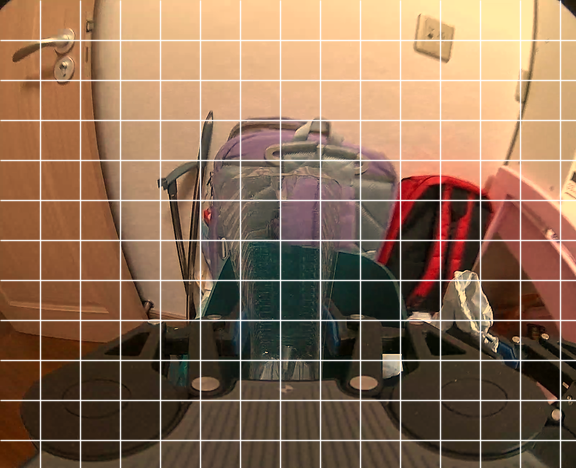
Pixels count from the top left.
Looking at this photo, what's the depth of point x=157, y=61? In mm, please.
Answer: 424 mm
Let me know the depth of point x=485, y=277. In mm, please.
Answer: 730 mm
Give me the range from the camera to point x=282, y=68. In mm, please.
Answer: 444 mm
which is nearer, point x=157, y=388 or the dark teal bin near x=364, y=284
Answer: point x=157, y=388
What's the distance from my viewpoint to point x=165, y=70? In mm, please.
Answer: 439 mm
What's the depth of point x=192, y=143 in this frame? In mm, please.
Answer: 539 mm
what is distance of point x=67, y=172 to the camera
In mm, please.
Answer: 448 mm
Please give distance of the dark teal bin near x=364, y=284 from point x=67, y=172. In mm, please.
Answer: 646 mm
